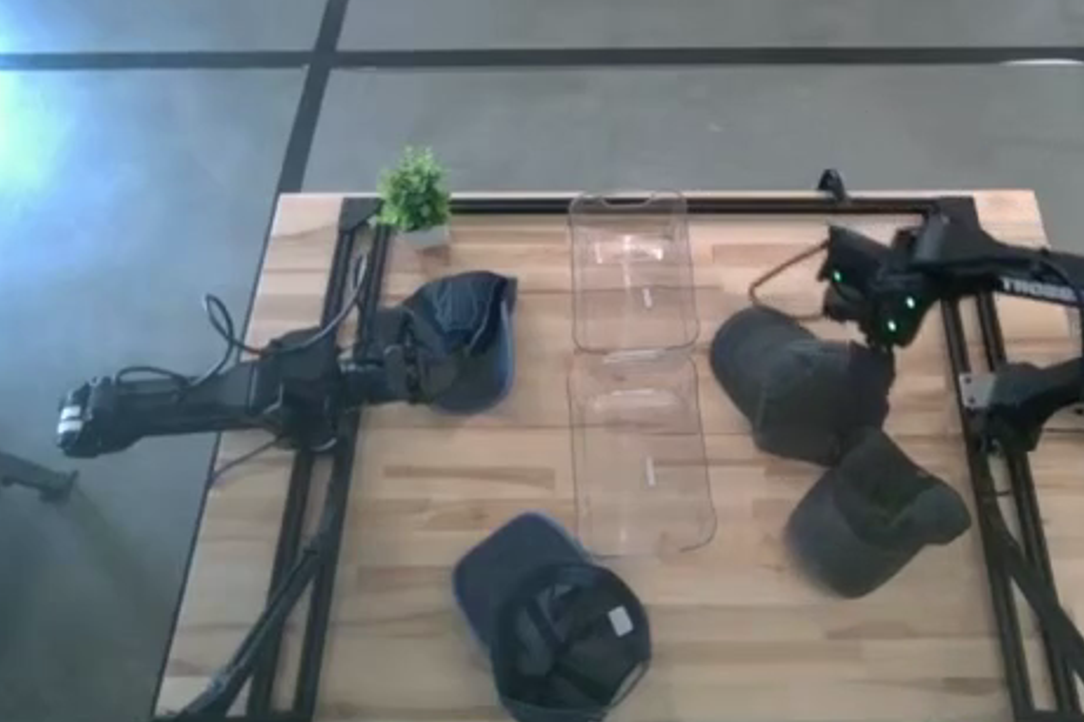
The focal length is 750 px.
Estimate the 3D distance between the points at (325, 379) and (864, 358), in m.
0.611
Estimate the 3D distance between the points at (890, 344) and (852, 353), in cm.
5.6
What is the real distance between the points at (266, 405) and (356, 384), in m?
0.099
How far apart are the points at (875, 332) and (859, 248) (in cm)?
13.6
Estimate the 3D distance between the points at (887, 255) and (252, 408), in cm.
72.6
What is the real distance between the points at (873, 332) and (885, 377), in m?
0.059
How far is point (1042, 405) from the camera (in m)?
0.879
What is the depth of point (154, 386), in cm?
85.7
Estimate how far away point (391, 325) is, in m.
0.883
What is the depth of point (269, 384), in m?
0.857
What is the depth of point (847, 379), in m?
0.886
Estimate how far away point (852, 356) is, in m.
0.888
